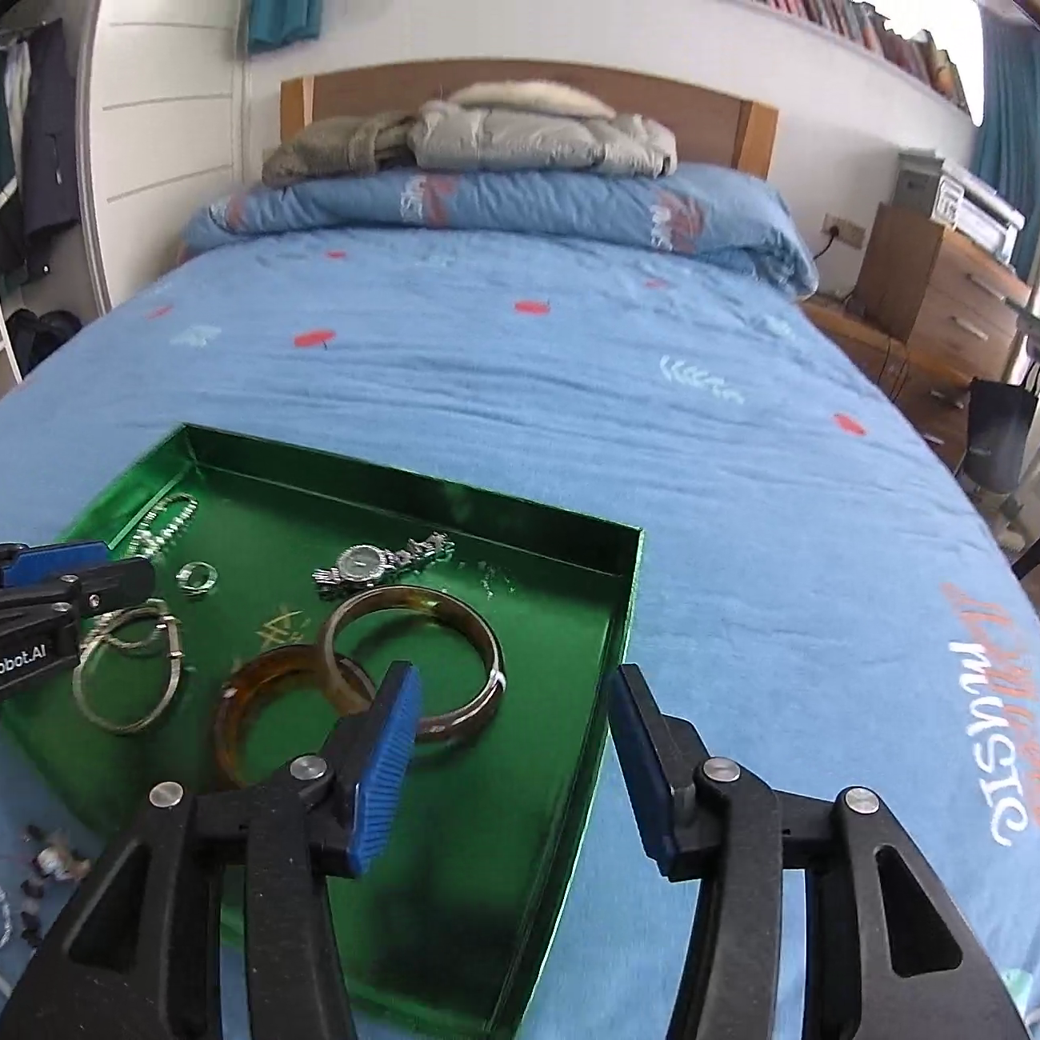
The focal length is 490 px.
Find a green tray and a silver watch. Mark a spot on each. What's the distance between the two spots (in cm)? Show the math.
Green tray: at (447, 930), depth ≈ 13.0 cm
Silver watch: at (363, 568), depth ≈ 22.6 cm
Gap across the image ≈ 13.0 cm
Depth gap = 22.6 - 13.0 = 9.6 cm
Straight-line distance = √(gap across the image² + depth gap²) = √(13.0² + 9.6²) = 16.2 cm
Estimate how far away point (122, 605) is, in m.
0.146
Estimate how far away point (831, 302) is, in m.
1.177
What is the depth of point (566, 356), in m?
0.442
